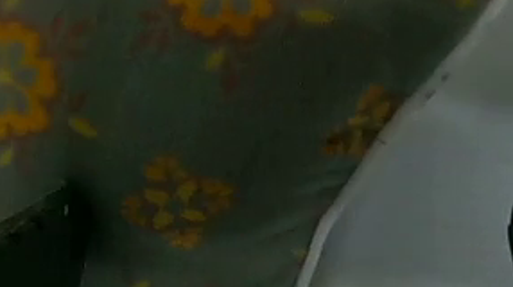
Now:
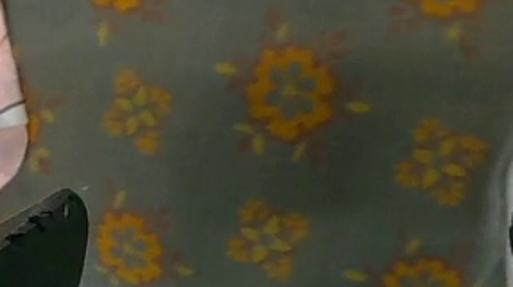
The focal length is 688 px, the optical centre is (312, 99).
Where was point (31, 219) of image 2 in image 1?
on the gripper
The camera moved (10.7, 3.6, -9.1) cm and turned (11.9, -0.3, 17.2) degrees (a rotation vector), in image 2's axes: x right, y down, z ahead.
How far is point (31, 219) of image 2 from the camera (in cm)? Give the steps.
In image 1: it moves with the camera, so can't triangulate
Depth by eye ≈ 11.8 cm
